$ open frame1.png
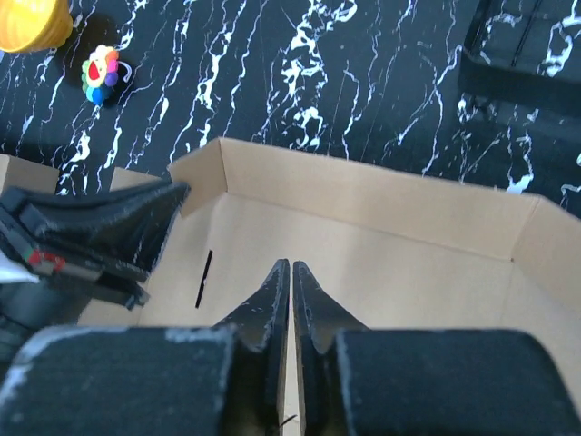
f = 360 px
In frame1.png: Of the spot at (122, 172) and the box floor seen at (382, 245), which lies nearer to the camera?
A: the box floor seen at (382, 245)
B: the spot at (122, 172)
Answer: A: the box floor seen at (382, 245)
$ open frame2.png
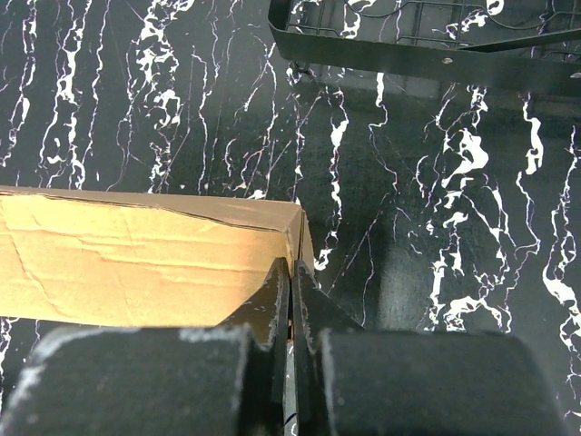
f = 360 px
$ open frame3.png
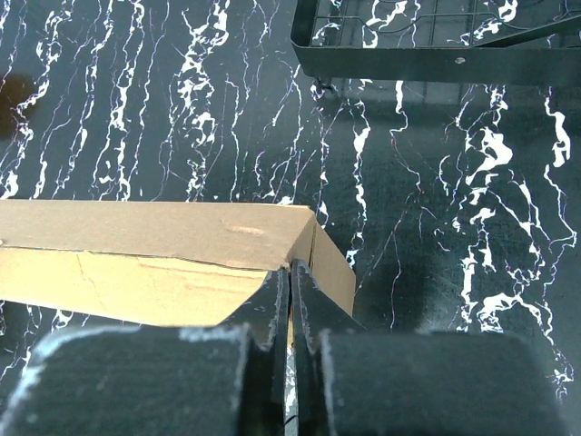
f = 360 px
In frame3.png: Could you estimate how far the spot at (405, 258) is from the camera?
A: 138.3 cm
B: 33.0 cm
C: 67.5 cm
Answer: B: 33.0 cm
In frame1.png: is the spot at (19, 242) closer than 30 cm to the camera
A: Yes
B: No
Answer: A: Yes
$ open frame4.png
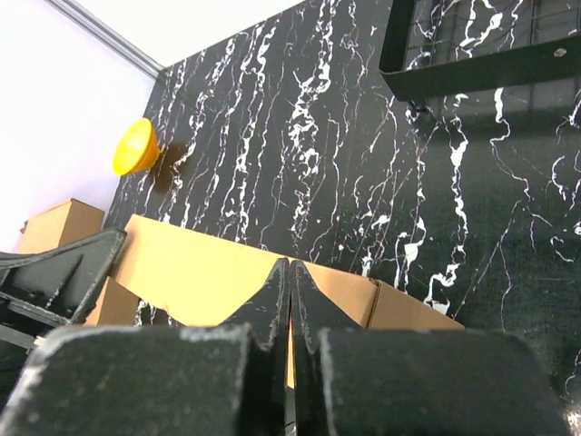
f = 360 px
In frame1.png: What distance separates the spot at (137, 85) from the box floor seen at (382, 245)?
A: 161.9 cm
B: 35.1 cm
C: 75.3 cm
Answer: B: 35.1 cm
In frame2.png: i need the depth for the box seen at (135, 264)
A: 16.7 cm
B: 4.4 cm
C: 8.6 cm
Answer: A: 16.7 cm
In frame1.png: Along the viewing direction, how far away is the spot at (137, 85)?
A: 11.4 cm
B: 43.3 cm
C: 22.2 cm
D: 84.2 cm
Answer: B: 43.3 cm
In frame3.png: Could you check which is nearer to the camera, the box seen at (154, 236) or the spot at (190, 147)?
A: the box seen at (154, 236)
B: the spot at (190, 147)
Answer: A: the box seen at (154, 236)
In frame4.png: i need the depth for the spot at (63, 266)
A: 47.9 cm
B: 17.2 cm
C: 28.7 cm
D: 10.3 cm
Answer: C: 28.7 cm
